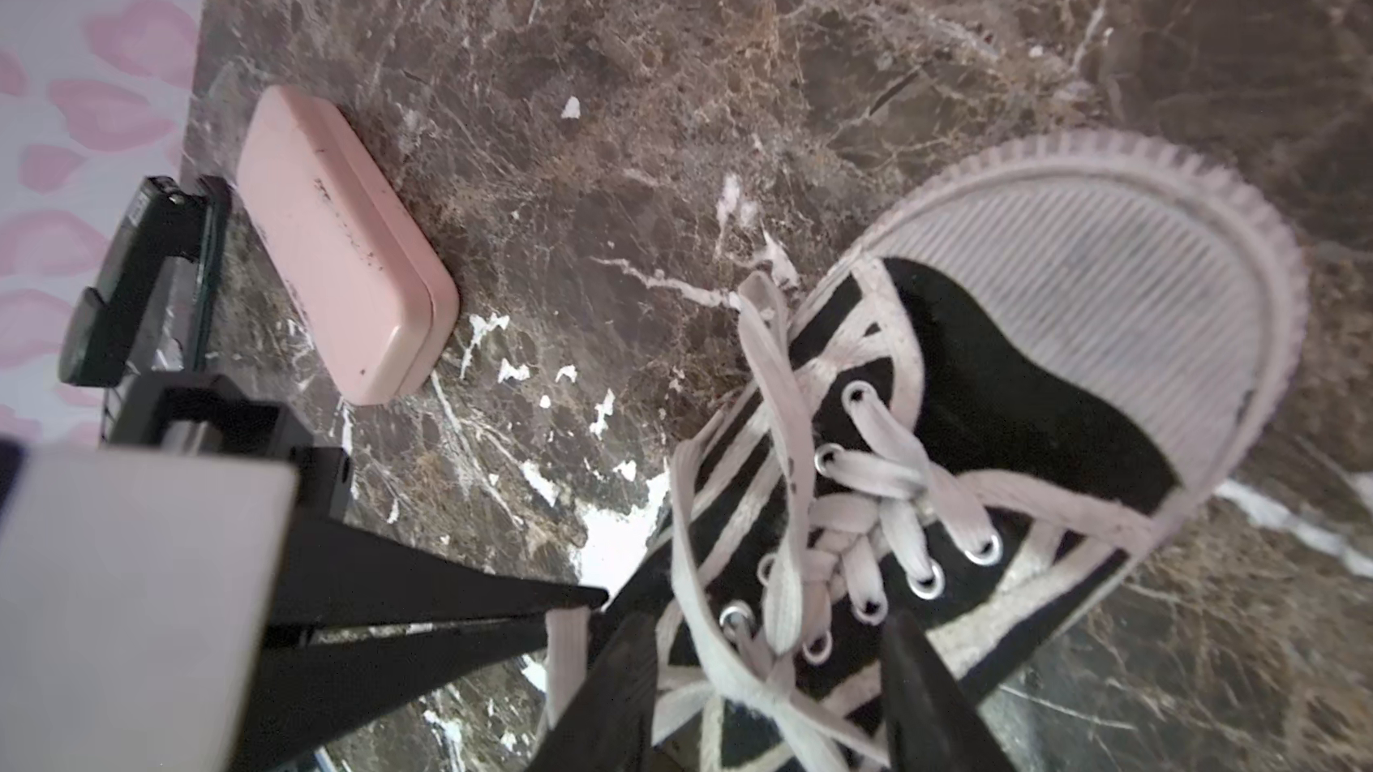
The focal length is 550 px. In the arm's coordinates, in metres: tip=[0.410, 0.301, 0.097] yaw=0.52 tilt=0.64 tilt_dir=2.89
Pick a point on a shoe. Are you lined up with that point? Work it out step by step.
Shoe: pixel (1021, 381)
Going straight down, the gripper lands at: (831, 568)
Offset right in the image: about 0.038 m
Offset up in the image: about 0.040 m
Image right, in the arm's axes = (cos(yaw), sin(yaw)) = (cos(0.52), sin(0.52)) = (0.868, 0.497)
Image up, in the arm's axes = (-sin(yaw), cos(yaw)) = (-0.497, 0.868)
Move = offset right * image right + offset up * image up = 0.038 * (0.868, 0.497) + 0.040 * (-0.497, 0.868) = (0.013, 0.054) m
New position = tip + move = (0.410, 0.301) + (0.013, 0.054) = (0.423, 0.355) m
Distance to move = sqrt(0.013^2 + 0.054^2) = 0.056 m
Lined up (within 0.02 m)? 0.056 >= 0.02, so no
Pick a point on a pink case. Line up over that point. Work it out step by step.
Pink case: pixel (361, 269)
Going straight down, the gripper lands at: (831, 568)
Offset right in the image: about -0.235 m
Offset up in the image: about 0.072 m
Image right, in the arm's axes = (cos(yaw), sin(yaw)) = (cos(0.52), sin(0.52)) = (0.868, 0.497)
Image up, in the arm's axes = (-sin(yaw), cos(yaw)) = (-0.497, 0.868)
Move = offset right * image right + offset up * image up = -0.235 * (0.868, 0.497) + 0.072 * (-0.497, 0.868) = (-0.240, -0.054) m
New position = tip + move = (0.410, 0.301) + (-0.240, -0.054) = (0.170, 0.247) m
Distance to move = sqrt((-0.240)^2 + (-0.054)^2) = 0.246 m
Already lined up (within 0.02 m)? 0.246 >= 0.02, so no
